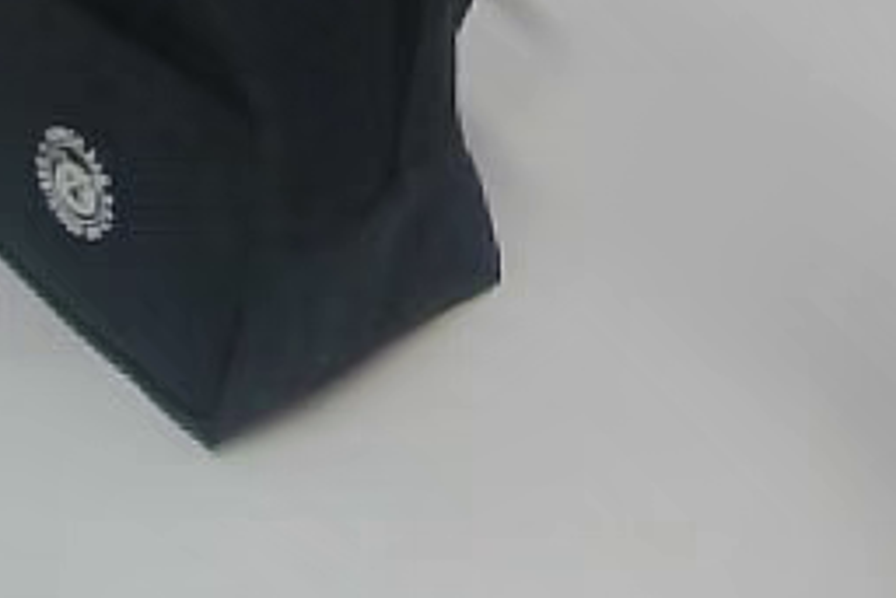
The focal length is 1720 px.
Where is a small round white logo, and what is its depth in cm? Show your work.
Position in the image: (75, 187)
Edges: (49, 132), (101, 235)
Apparent size = sqrt((101 - 49)**2 + (235 - 132)**2) = 115 px
True size ~ 3.2 cm
Distance from the camera = focal length * true size / apparent size = 1720 * 3.2 / 115 = 47.9 cm
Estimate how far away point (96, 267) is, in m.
0.508
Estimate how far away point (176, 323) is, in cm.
49.2
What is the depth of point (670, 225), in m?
0.575
